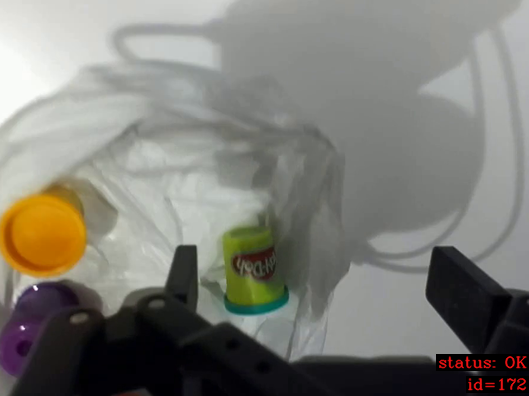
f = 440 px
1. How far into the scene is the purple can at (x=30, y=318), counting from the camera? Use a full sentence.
In camera coordinates, the purple can at (x=30, y=318) has a depth of 264 mm.
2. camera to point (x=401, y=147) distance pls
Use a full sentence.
Looking through the camera, point (x=401, y=147) is about 368 mm away.
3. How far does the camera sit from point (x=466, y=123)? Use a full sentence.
The camera's distance to point (x=466, y=123) comes out to 379 mm.
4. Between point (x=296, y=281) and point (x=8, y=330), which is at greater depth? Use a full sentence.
Of point (x=296, y=281) and point (x=8, y=330), the camera is farther from point (x=296, y=281).
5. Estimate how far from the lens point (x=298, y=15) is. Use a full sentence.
Point (x=298, y=15) sits 313 mm from the camera.
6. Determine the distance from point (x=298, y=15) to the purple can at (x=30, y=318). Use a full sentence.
The direct distance between point (x=298, y=15) and the purple can at (x=30, y=318) works out to 272 mm.
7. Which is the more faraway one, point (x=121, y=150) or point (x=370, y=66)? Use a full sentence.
Of point (x=121, y=150) and point (x=370, y=66), the one farther from the camera is point (x=370, y=66).
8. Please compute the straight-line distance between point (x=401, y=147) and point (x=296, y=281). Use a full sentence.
A straight line from point (x=401, y=147) to point (x=296, y=281) would be 144 mm long.
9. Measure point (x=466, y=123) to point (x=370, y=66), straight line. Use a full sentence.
As the crow flies, point (x=466, y=123) to point (x=370, y=66) is 103 mm.
